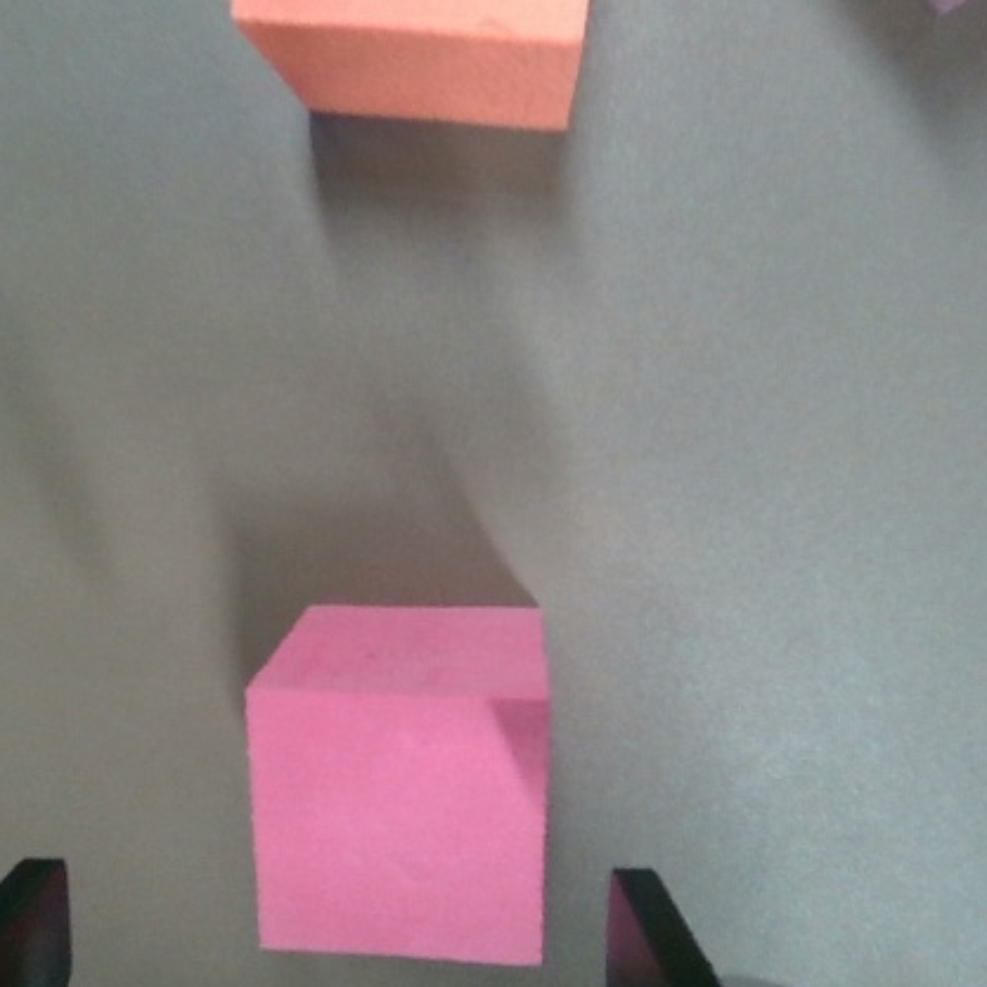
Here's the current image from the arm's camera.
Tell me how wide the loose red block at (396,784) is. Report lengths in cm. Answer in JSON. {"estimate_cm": 5.9}
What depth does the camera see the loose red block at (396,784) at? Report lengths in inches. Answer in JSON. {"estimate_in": 7.1}
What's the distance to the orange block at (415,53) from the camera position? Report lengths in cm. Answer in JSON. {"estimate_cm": 16.1}
